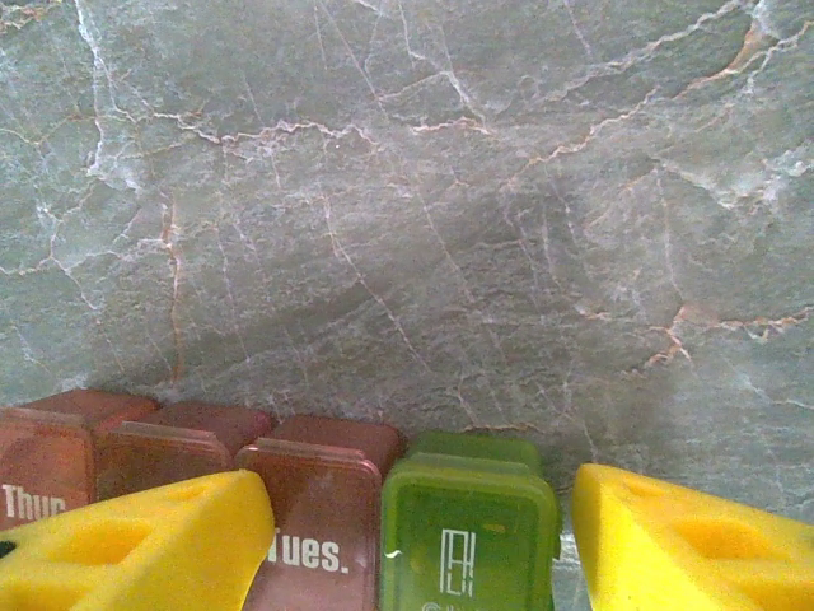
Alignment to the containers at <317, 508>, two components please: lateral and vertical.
Left: 0.7in; down: 0.1in
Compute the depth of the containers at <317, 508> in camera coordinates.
3.6in
